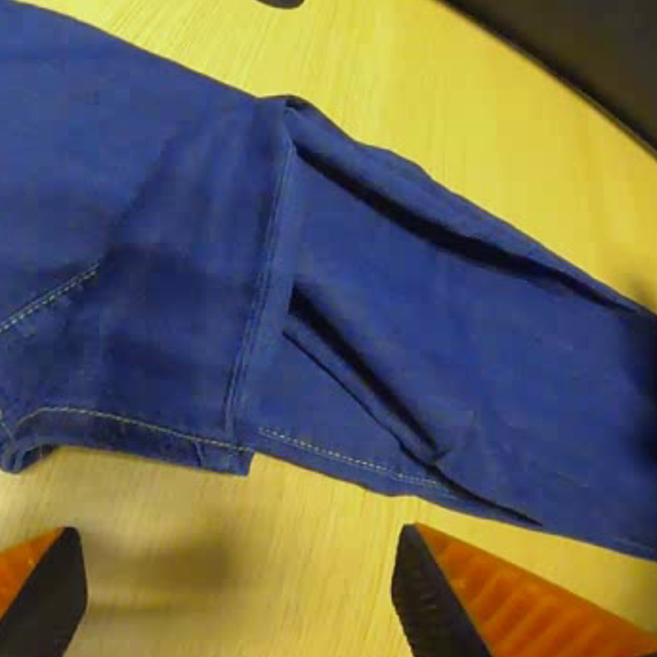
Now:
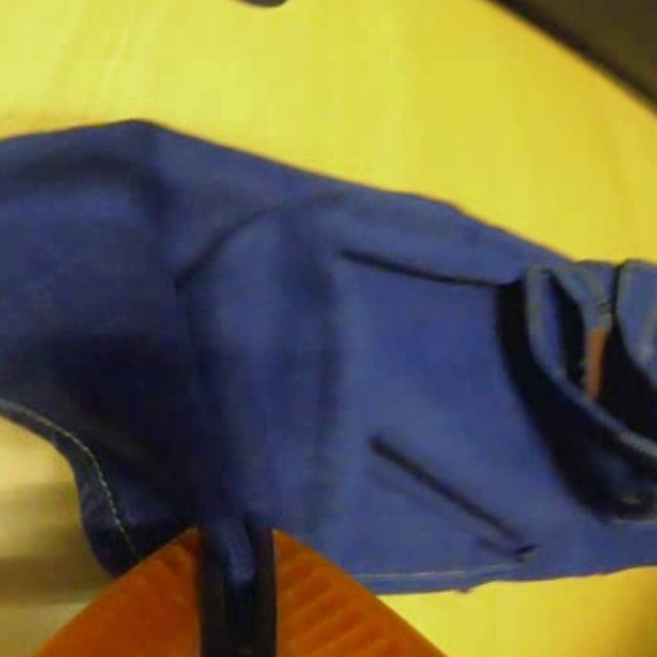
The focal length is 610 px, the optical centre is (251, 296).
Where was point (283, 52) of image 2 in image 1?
[290, 41]
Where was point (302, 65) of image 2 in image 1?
[304, 53]
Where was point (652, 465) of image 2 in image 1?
moved
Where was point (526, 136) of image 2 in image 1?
[500, 137]
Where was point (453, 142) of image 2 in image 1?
[426, 127]
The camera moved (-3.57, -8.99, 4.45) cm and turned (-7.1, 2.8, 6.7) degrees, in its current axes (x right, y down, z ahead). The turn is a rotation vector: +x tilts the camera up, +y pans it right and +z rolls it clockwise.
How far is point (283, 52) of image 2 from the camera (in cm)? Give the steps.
In image 1: (290, 41)
Lens distortion: too large to triangulate
Estimated depth ≈ 29.8 cm
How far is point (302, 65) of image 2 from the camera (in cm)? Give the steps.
In image 1: (304, 53)
Lens distortion: too large to triangulate
Estimated depth ≈ 30.1 cm
